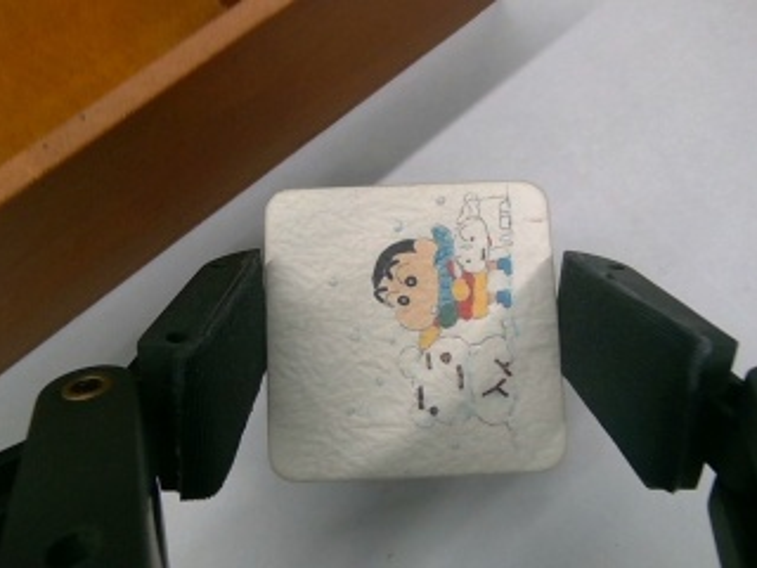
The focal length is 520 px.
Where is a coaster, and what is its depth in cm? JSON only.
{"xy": [415, 391], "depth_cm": 8.9}
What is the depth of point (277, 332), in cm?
9.0
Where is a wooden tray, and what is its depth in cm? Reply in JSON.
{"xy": [83, 119], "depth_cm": 9.4}
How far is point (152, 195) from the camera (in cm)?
11.9
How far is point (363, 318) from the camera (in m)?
0.090
